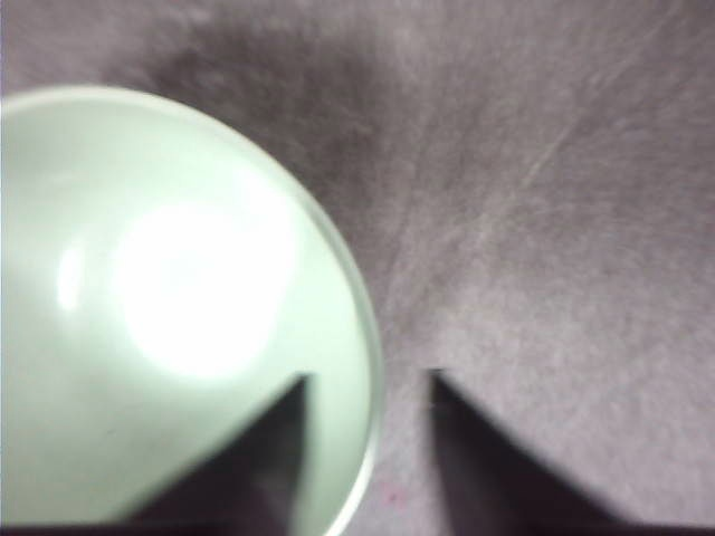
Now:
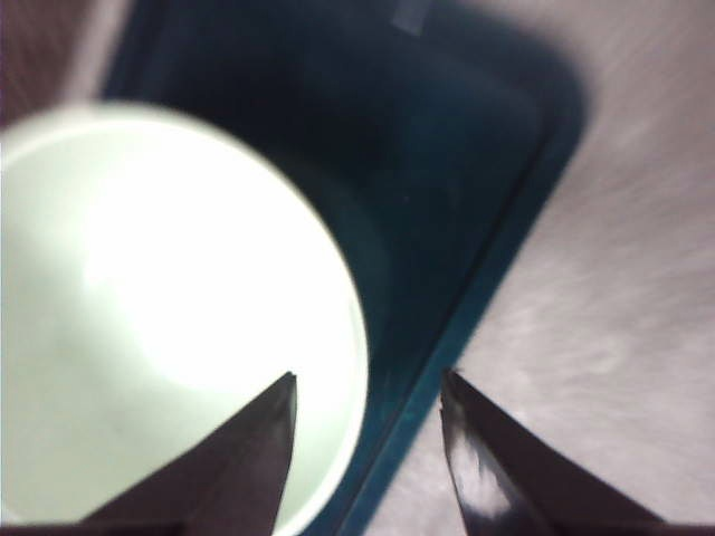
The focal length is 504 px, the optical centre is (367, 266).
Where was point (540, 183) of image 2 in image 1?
out of view
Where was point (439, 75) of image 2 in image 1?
out of view
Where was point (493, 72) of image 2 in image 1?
out of view
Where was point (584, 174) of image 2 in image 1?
out of view
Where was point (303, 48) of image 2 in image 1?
out of view
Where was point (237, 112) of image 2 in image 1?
out of view
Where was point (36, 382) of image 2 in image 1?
out of view
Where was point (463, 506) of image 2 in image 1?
on the gripper
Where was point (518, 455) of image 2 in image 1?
on the gripper
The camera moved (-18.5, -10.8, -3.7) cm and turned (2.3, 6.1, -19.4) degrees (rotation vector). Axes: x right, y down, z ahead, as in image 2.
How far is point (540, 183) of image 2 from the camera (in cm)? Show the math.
Match in image 1: out of view, so can't triangulate
Depth ≈ 18.7 cm
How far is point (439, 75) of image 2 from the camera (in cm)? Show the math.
Match in image 1: out of view, so can't triangulate
Depth ≈ 18.3 cm
